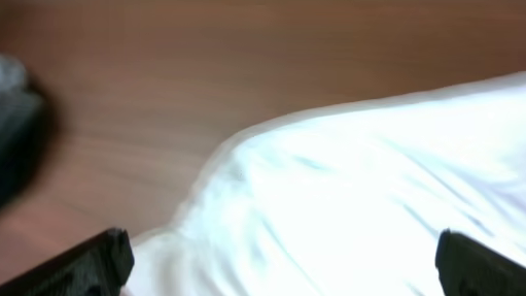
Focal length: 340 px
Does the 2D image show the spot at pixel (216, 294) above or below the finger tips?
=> below
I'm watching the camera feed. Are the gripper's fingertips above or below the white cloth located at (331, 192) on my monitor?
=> below
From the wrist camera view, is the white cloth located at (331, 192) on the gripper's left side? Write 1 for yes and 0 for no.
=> 0
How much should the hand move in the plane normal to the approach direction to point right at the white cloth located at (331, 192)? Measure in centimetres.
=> right: 4.1, then down: 10.8
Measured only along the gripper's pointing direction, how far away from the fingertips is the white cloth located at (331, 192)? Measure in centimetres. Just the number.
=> 17.4
